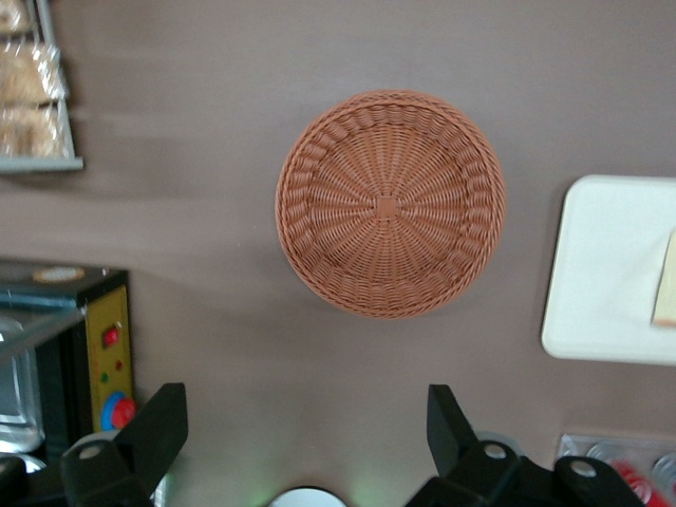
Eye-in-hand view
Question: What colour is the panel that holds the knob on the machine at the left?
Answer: The panel is yellow.

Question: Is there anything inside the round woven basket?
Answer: No, the woven basket is empty.

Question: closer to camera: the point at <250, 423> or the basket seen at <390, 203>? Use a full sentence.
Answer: Between the point at <250, 423> and the basket seen at <390, 203>, the one more in the foreground is the basket seen at <390, 203>.

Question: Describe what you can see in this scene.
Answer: A round woven basket sits near the middle of a grey surface, with a white rounded board partly in view on the right. On the left are a machine with a knob and, above it, a rack of items in clear wrapping. Black gripper fingers reach in along the bottom, with part of a white round object between them and some red and silver cans at the lower right.

